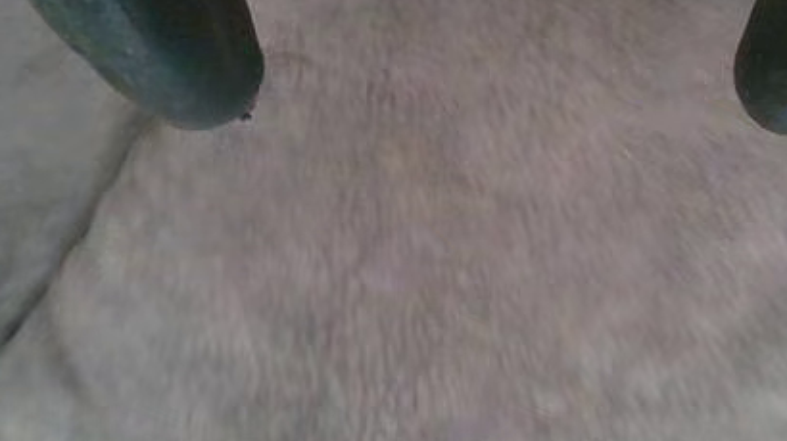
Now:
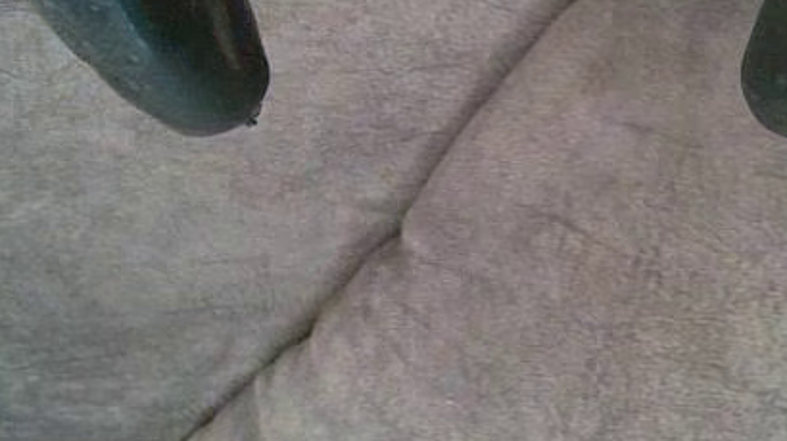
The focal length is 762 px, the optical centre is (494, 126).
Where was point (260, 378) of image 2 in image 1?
[54, 280]
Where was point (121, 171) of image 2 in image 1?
out of view
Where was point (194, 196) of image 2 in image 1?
out of view
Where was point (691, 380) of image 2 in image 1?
[433, 194]
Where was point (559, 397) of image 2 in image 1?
[317, 234]
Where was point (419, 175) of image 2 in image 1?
hidden
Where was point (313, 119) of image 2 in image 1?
out of view
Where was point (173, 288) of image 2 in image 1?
out of view
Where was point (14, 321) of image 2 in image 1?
out of view
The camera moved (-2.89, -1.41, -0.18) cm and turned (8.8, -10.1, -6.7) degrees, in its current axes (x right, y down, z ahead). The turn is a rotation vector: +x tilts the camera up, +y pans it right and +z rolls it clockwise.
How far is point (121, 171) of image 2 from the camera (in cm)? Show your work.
Match in image 1: out of view, so can't triangulate
Depth ≈ 23.8 cm
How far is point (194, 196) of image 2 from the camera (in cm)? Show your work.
Match in image 1: out of view, so can't triangulate
Depth ≈ 24.6 cm
